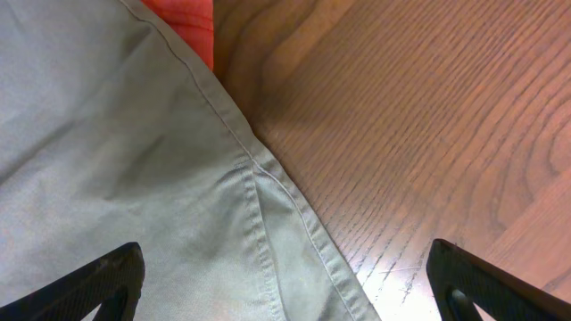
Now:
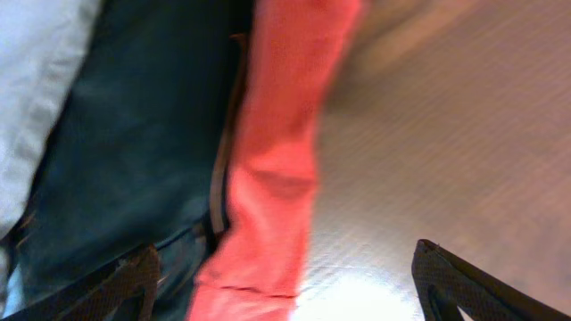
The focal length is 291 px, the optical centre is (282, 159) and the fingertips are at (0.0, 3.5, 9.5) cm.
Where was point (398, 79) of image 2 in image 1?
[306, 80]
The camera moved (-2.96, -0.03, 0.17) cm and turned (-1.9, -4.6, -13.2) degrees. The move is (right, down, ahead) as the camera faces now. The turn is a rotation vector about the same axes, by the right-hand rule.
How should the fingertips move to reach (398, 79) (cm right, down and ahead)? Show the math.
In image 1: (306, 80)
Lens distortion: small
Corrected for the turn = (306, 80) rotated by (1.9, 4.6, 13.2) degrees = (349, 79)
Shift in x = 349 − 398 = -49 px
Pixels from centre = 349 − 282 = 67 px
Depth = (focal length × move right − pixels from centre × move ahead) / shift = (291 × (-2.96) − 67 × 0.17) / (-49) = (-861.36 − 11.39) / (-49) = -872.75 / (-49) = 17.8 cm
Right of the camera = (x − centre x) × depth / focal length = (398 − 282) × 17.8 / 291 = 7.1 cm
Down from the camera = (y − centre y) × depth / focal length = (79 − 159) × 17.8 / 291 = -4.9 cm
Offset = (right, down, depth) − fingertips = (7.1, -4.9, 17.8) − (0.0, 3.5, 9.5) = (7.1, -8.4, 8.3) cm
Between the fingers? no
